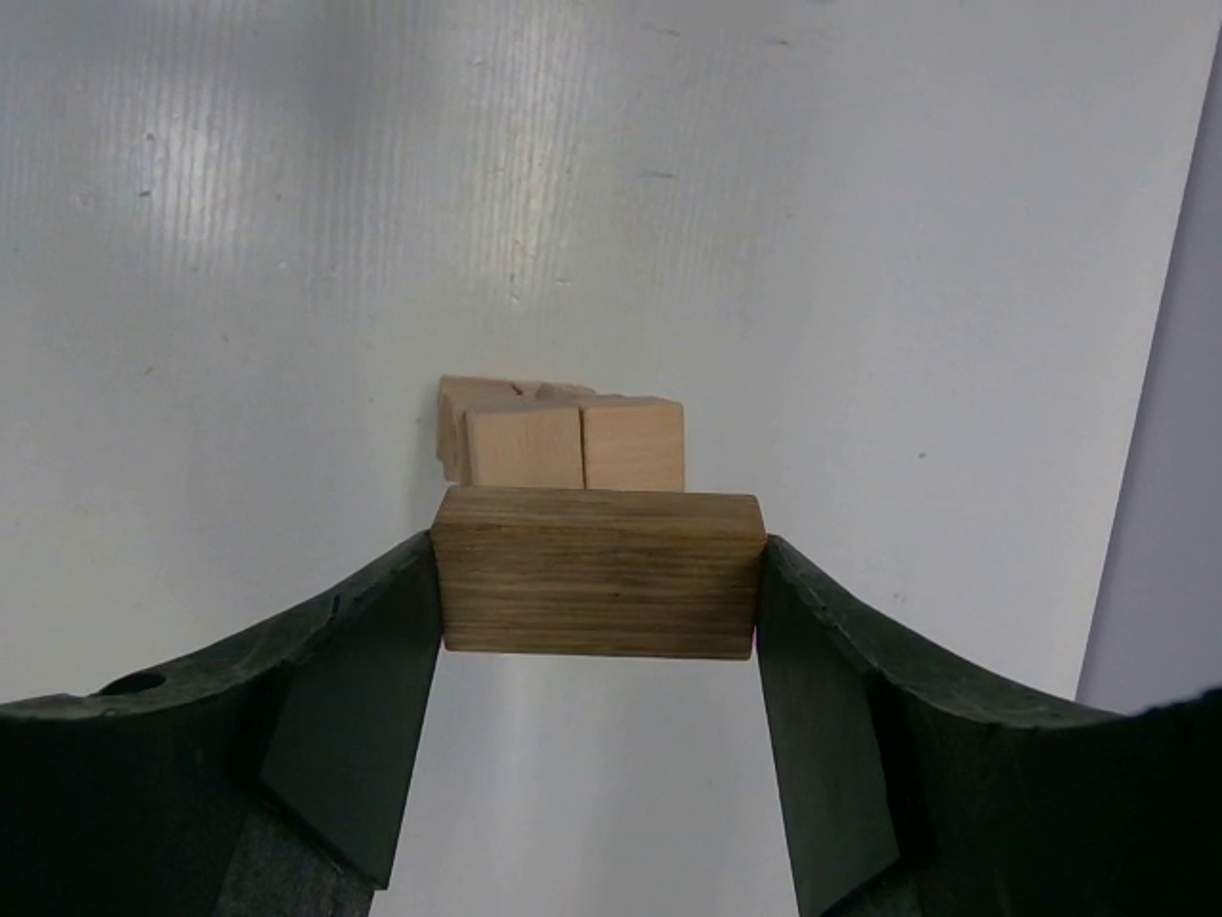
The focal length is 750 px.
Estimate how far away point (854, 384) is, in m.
0.399
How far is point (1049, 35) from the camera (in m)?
0.396
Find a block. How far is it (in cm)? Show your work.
Location: (545, 572)
Endpoints: (438, 568), (757, 577)
Apparent span = sqrt((757 - 438)**2 + (577 - 568)**2) = 319 px
True span ~ 5.7 cm
Distance = focal length * true span / apparent span = 750 * 5.7 / 319 = 13.4 cm
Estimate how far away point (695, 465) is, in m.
0.384
